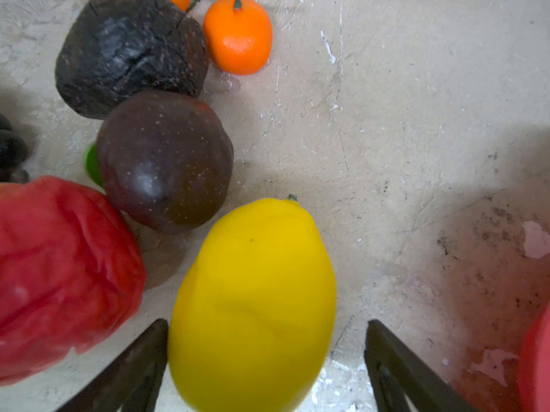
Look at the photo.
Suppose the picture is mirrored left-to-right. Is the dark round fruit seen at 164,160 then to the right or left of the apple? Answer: left
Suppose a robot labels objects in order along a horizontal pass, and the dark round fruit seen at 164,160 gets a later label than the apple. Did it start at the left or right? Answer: left
